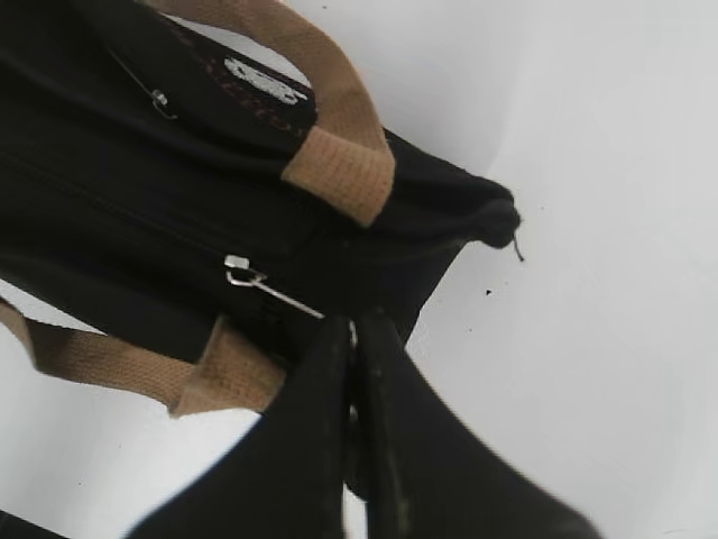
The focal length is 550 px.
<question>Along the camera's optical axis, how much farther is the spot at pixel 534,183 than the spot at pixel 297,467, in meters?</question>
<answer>Approximately 0.253 meters.</answer>
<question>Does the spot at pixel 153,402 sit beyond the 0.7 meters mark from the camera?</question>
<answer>Nope.</answer>
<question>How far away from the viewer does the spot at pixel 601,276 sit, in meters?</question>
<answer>Approximately 0.330 meters.</answer>
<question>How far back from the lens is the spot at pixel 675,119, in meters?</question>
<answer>Approximately 0.317 meters.</answer>
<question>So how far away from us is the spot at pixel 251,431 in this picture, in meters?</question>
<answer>Approximately 0.078 meters.</answer>
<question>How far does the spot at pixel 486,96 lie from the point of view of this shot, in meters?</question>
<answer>Approximately 0.313 meters.</answer>
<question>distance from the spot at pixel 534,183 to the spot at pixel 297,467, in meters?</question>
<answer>Approximately 0.282 meters.</answer>
